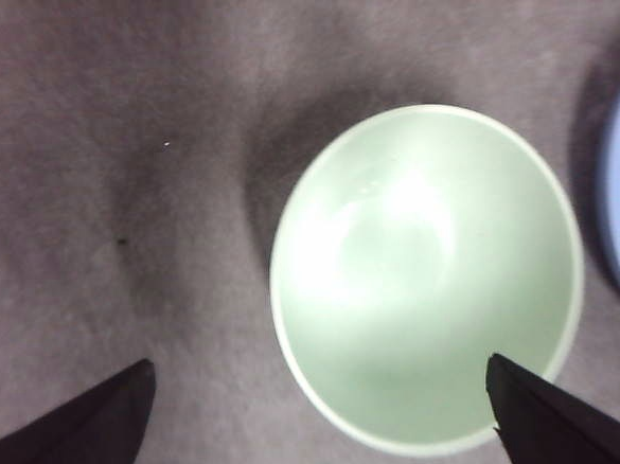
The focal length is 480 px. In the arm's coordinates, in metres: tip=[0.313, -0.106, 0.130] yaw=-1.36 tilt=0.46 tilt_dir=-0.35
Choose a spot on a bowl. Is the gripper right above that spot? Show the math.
Bowl: at (426, 275)
Going straight down, the gripper lands at: (287, 338)
Error right in the picture: about 0.080 m
Error up in the picture: about 0.022 m
Picture right, in the arm's axes = (cos(yaw), sin(yaw)) = (cos(-1.36), sin(-1.36)) = (0.209, -0.978)
Picture up, in the arm's axes = (-sin(yaw), cos(yaw)) = (0.978, 0.209)
Move = error right * picture right + error up * picture up = 0.080 * (0.209, -0.978) + 0.022 * (0.978, 0.209) = (0.038, -0.074) m
Target = tip + move = (0.313, -0.106) + (0.038, -0.074) = (0.351, -0.180) m
Length of the move = sqrt(0.038^2 + (-0.074)^2) = 0.083 m
Lined up (within 0.02 m)? 0.083 >= 0.02, so no
